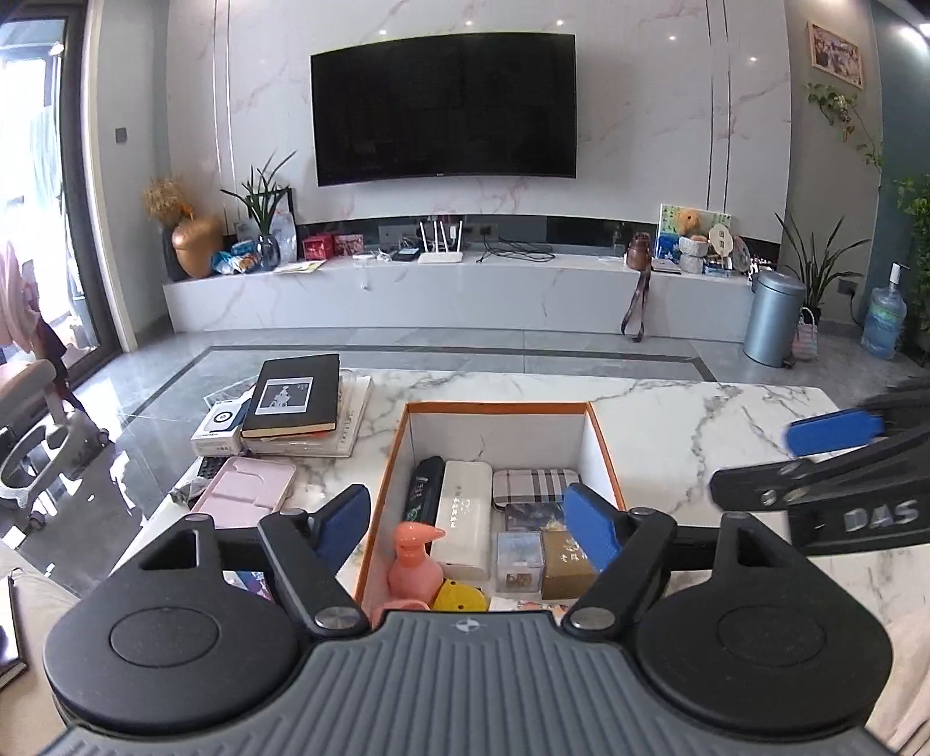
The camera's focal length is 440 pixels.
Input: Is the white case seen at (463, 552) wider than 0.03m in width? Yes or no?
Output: Yes
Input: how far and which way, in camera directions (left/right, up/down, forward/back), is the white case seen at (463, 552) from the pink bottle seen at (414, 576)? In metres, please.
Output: Right 0.041m / up 0.004m / forward 0.048m
